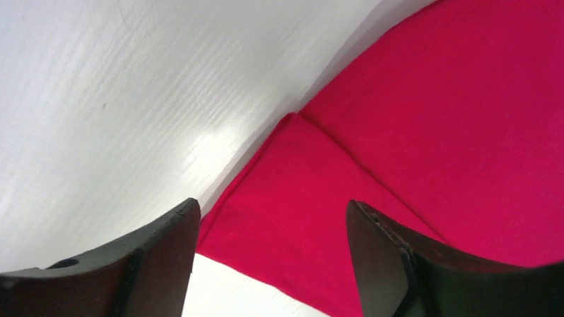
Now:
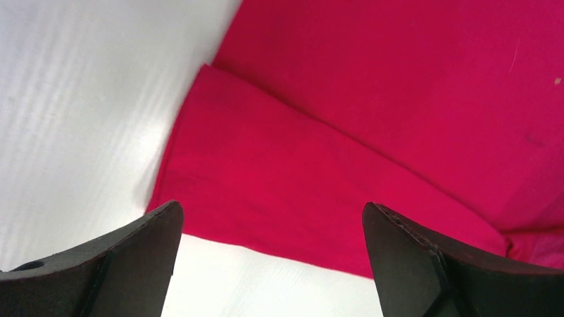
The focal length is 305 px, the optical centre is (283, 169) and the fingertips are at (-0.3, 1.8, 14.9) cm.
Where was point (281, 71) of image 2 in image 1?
[361, 133]
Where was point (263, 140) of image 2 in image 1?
[324, 193]
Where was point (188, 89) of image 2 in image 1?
[269, 133]
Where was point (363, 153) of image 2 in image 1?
[416, 226]
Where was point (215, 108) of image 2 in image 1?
[288, 155]
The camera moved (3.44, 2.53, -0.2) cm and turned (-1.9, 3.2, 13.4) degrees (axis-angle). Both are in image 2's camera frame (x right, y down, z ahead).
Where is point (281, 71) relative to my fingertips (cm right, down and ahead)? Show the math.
In image 1: (361, 133)
Lens distortion: small
Without the rotation = (361, 133) rotated by (1.9, -3.2, -13.4) degrees = (332, 108)
Shift in x = 332 - 281 = 51 px
Pixels from centre = 332 - 283 = 49 px
Depth = (focal length × move right - pixels from centre × move ahead) / shift = (305 × 3.44 - 49 × (-0.2)) / 51 = (1049.2 - (-9.8)) / 51 = 1059 / 51 = 20.8 cm
Right of the camera = (x - centre x) × depth / focal length = (281 - 283) × 20.8 / 305 = -0.1 cm
Down from the camera = (y - centre y) × depth / focal length = (71 - 169) × 20.8 / 305 = -6.7 cm
Offset = (right, down, depth) - fingertips = (-0.1, -6.7, 20.8) - (-0.3, 1.8, 14.9) = (0.2, -8.5, 5.9) cm
Between the fingers? no
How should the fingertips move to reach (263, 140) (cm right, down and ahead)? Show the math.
In image 1: (324, 193)
Lens distortion: small
Without the rotation = (324, 193) rotated by (1.9, -3.2, -13.4) degrees = (310, 175)
Shift in x = 310 - 263 = 47 px
Pixels from centre = 310 - 283 = 27 px
Depth = (focal length × move right - pixels from centre × move ahead) / shift = (305 × 3.44 - 27 × (-0.2)) / 47 = (1049.2 - (-5.4)) / 47 = 1054.6 / 47 = 22.4 cm
Right of the camera = (x - centre x) × depth / focal length = (263 - 283) × 22.4 / 305 = -1.5 cm
Down from the camera = (y - centre y) × depth / focal length = (140 - 169) × 22.4 / 305 = -2.1 cm
Offset = (right, down, depth) - fingertips = (-1.5, -2.1, 22.4) - (-0.3, 1.8, 14.9) = (-1.2, -3.9, 7.5) cm
Between the fingers? no
